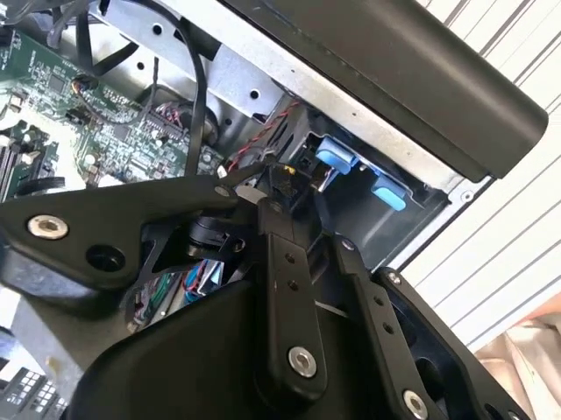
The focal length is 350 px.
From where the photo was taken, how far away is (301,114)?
188 mm

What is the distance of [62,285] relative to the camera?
0.062 m

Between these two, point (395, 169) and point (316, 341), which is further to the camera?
point (395, 169)

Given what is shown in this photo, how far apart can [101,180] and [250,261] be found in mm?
254

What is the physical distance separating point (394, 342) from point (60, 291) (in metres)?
0.070

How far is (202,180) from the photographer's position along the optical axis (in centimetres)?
11.1

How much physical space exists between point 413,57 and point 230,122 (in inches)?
7.76

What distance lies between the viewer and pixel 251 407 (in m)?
0.060

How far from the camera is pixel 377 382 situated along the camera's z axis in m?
0.070

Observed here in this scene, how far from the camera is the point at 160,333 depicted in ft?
0.211

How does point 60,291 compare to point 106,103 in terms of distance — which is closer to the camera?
point 60,291

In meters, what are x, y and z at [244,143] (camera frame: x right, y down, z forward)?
(-0.032, -0.059, 0.306)

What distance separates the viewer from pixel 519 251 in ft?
1.172

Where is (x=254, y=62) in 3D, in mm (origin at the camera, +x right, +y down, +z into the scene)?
(-9, -53, 125)

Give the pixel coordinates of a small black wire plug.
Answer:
(285, 179)

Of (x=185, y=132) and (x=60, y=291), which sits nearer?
(x=60, y=291)

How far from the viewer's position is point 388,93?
127 millimetres

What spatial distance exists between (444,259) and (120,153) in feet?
1.102
